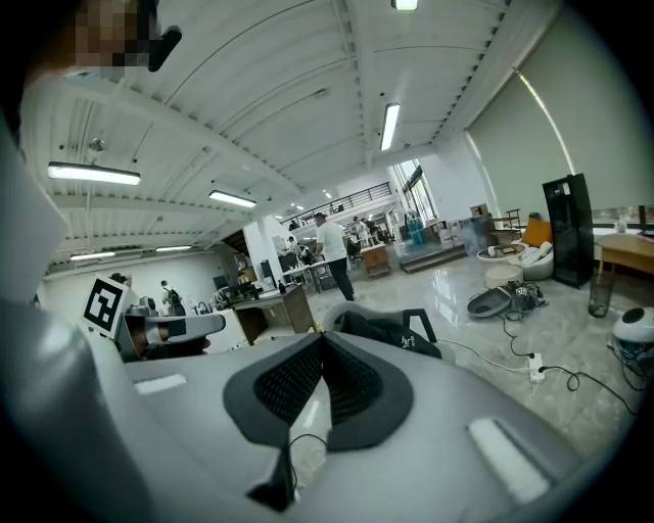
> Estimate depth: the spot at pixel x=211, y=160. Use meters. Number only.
1.820
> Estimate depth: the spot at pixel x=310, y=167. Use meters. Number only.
3.054
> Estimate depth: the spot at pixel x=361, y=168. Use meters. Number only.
3.557
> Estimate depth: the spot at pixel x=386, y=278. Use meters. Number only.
3.303
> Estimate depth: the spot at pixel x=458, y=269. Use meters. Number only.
2.222
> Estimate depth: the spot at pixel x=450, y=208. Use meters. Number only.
3.438
